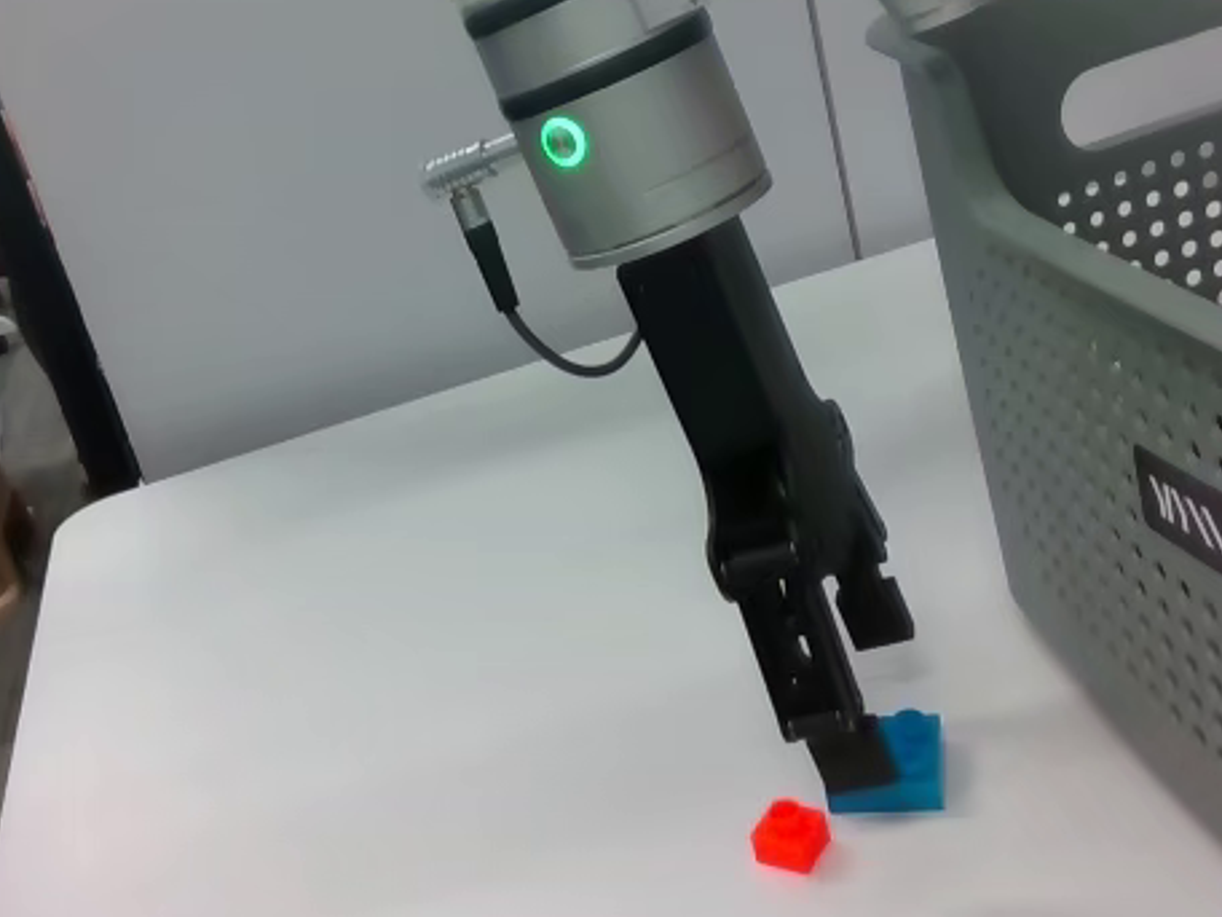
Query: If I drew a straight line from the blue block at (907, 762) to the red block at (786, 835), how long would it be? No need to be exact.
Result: 0.04 metres
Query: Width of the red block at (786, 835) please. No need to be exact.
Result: 0.02 metres
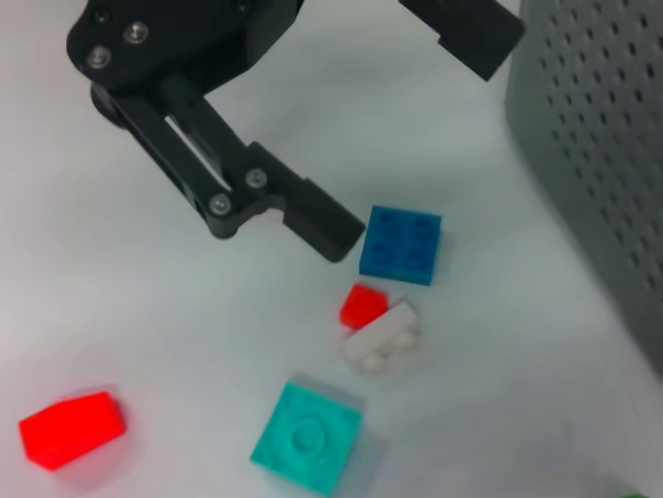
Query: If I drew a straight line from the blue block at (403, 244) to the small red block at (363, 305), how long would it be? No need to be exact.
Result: 0.03 metres
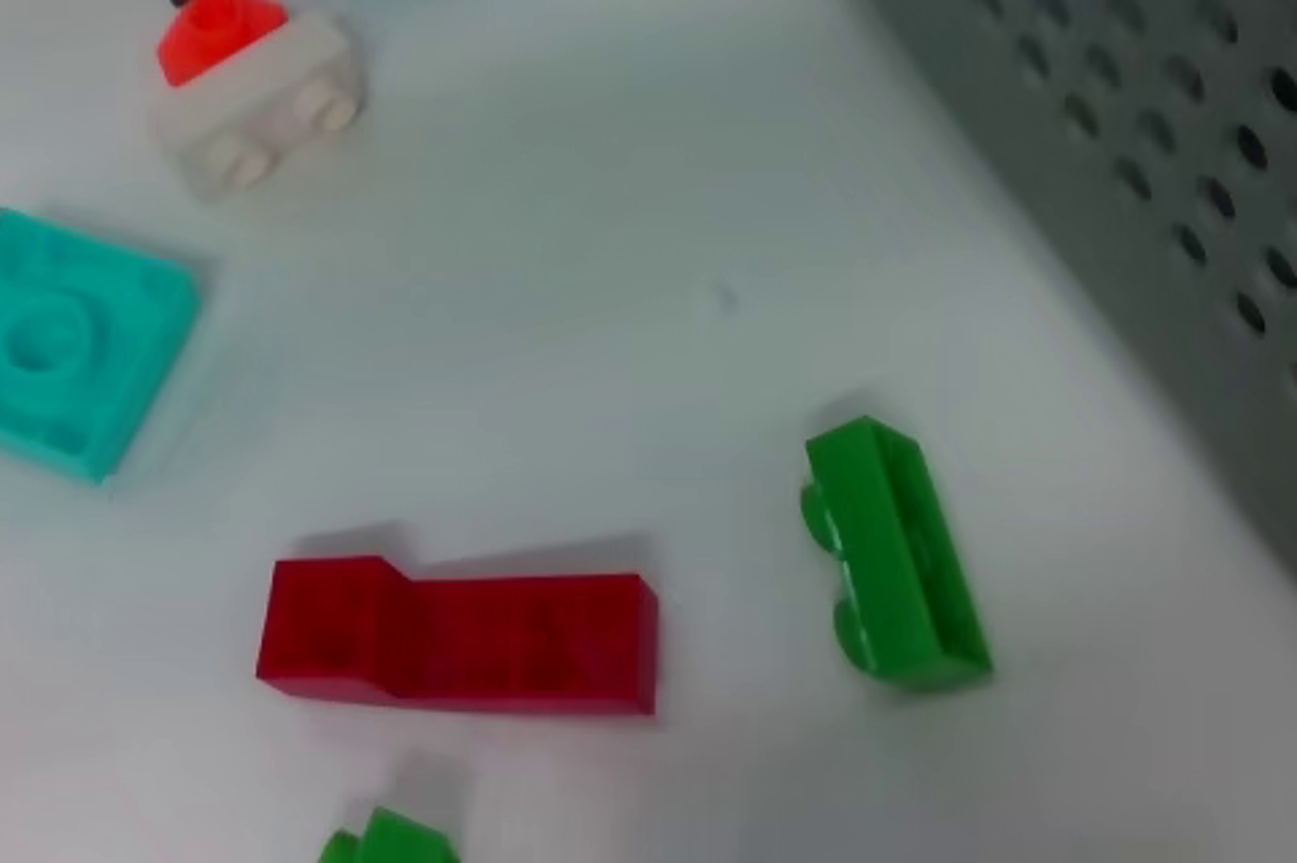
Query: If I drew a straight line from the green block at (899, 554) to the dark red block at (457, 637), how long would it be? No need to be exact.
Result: 0.06 metres
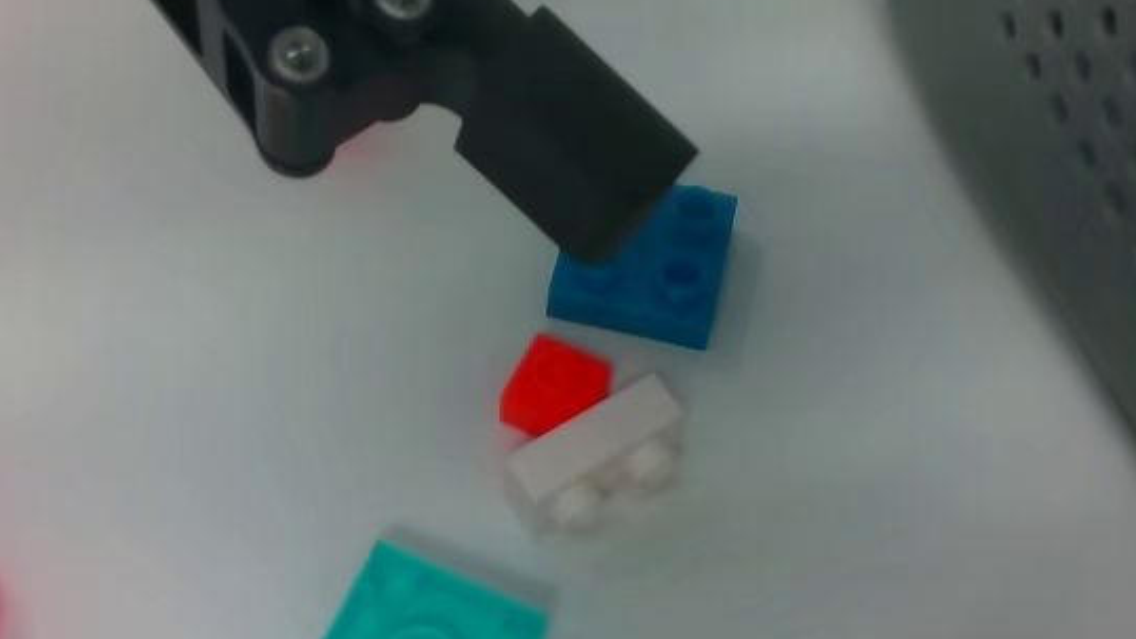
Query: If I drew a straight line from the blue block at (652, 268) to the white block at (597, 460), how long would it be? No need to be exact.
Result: 0.04 metres
